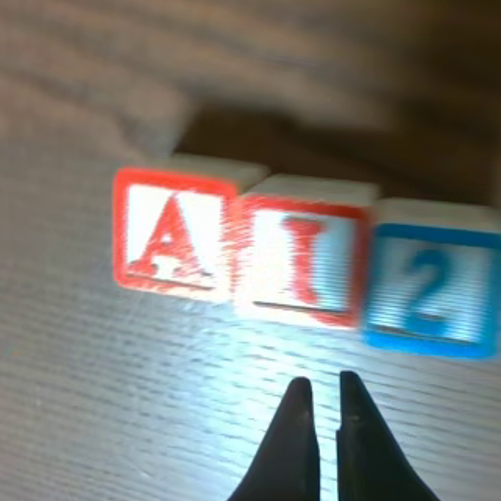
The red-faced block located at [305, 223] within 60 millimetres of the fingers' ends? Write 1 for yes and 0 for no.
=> 1
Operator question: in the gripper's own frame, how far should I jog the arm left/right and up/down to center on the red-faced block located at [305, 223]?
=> left: 2 millimetres, up: 27 millimetres
